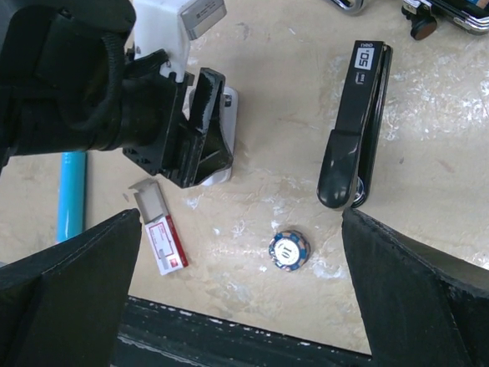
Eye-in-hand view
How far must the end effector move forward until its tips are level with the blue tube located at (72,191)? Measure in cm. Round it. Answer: Approximately 25 centimeters.
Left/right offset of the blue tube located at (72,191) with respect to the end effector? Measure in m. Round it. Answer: Should be 0.24 meters left.
